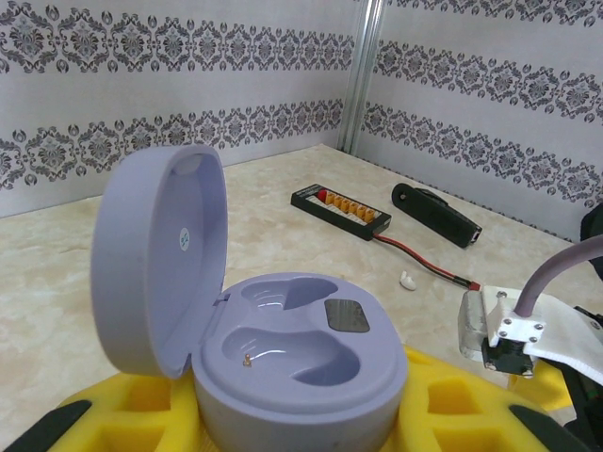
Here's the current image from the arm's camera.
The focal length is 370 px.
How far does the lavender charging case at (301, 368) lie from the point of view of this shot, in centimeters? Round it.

7

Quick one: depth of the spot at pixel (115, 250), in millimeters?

49

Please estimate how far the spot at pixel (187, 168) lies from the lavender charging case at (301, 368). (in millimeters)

48

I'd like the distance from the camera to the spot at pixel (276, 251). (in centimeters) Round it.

47

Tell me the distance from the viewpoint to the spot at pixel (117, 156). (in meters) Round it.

0.53

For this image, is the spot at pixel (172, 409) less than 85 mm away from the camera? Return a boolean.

True

